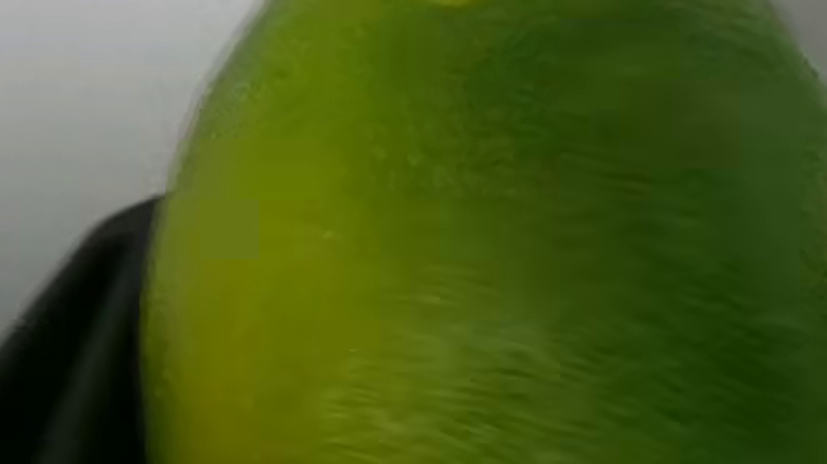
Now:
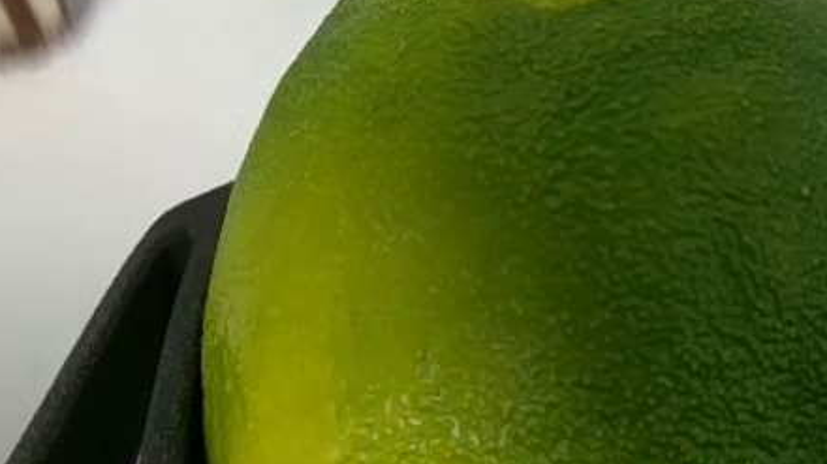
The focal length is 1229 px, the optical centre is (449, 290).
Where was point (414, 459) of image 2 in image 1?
moved
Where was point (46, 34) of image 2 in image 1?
out of view
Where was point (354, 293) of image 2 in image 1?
moved
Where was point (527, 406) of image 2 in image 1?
moved
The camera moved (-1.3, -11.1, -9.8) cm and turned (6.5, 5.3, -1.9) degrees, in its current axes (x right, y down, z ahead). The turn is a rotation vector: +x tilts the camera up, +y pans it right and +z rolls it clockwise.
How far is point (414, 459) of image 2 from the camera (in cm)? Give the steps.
In image 1: it moved, so can't triangulate
Depth ≈ 8.2 cm
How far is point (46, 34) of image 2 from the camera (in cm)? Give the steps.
In image 1: out of view, so can't triangulate
Depth ≈ 27.1 cm
